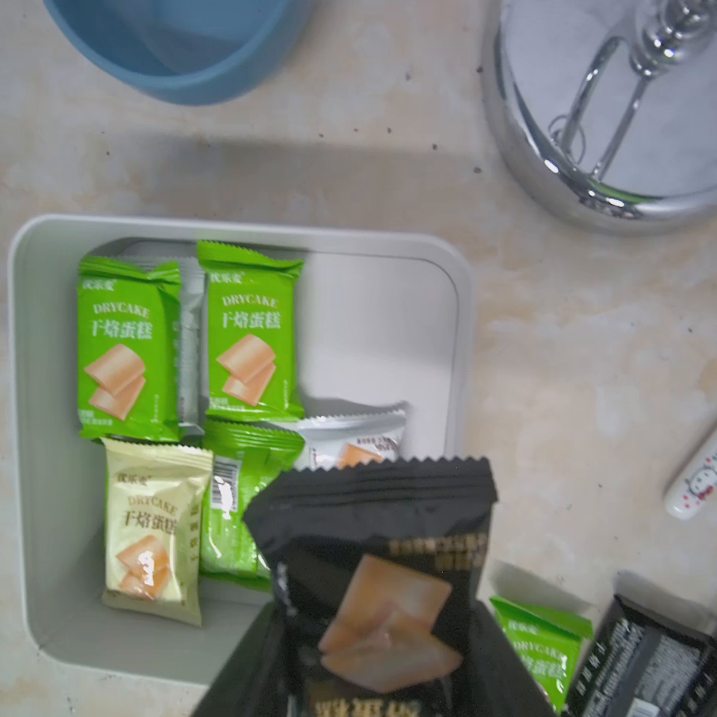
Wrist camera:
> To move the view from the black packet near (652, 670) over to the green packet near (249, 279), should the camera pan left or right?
Left
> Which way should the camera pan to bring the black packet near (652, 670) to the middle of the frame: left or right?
Right
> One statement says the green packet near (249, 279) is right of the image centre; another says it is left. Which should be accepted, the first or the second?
The second
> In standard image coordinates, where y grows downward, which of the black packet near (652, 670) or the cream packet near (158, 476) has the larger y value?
The black packet
